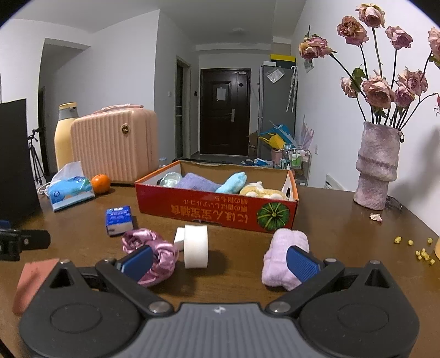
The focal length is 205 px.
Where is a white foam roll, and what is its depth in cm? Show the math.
Pixel: (196, 249)
Edge pixels: (195, 226), (196, 268)
Apparent size = √((196 − 195)² + (268 − 226)²) = 42 px
Real size ≈ 5.7 cm
Distance from the camera = focal length × real size ÷ apparent size = 205 × 5.7 ÷ 42 = 27.8 cm
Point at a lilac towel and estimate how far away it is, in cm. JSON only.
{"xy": [280, 260], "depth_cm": 24.1}
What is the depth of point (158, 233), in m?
0.36
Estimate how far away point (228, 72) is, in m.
4.11
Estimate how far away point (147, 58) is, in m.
2.26
